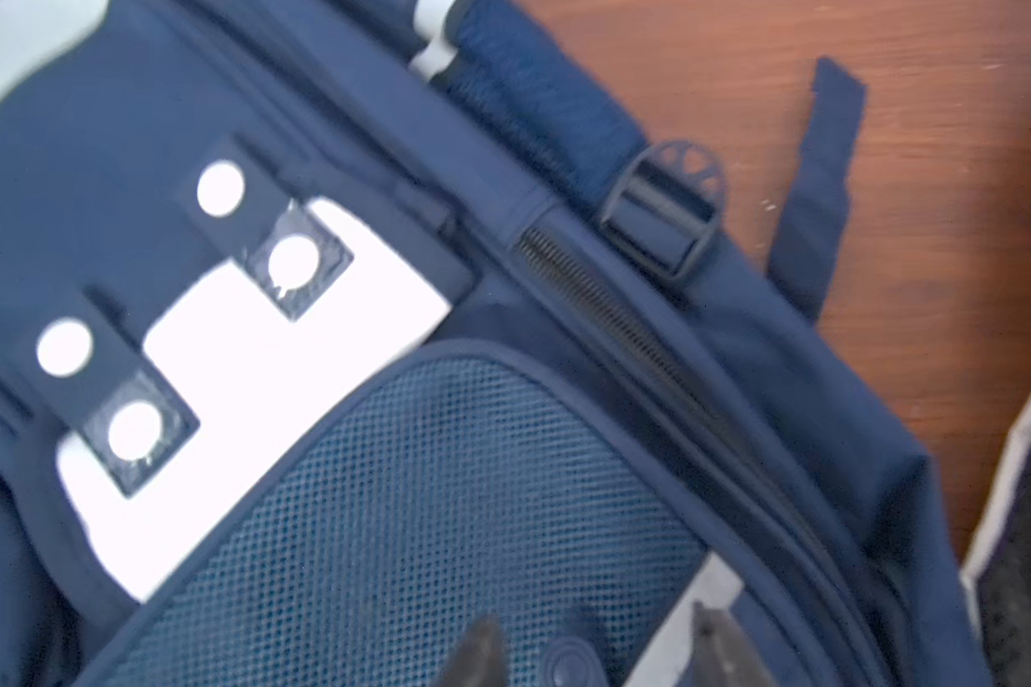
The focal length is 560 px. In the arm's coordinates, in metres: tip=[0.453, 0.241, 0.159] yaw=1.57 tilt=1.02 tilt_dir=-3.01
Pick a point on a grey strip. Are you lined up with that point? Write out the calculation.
Grey strip: pixel (45, 10)
Going straight down, the gripper lands at: (606, 652)
Gap right in the picture ≈ -0.184 m
Gap up in the picture ≈ 0.183 m
Picture right, in the arm's axes = (cos(yaw), sin(yaw)) = (cos(1.57), sin(1.57)) = (0.001, 1.000)
Picture up, in the arm's axes = (-sin(yaw), cos(yaw)) = (-1.000, 0.001)
Move = gap right × picture right + gap up × picture up = -0.184 × (0.001, 1.000) + 0.183 × (-1.000, 0.001) = (-0.183, -0.184) m
Target = tip + move = (0.453, 0.241) + (-0.183, -0.184) = (0.270, 0.057) m
Length of the move = √((-0.183)² + (-0.184)²) = 0.260 m
Lined up (within 0.02 m)? 0.260 ≥ 0.02, so no
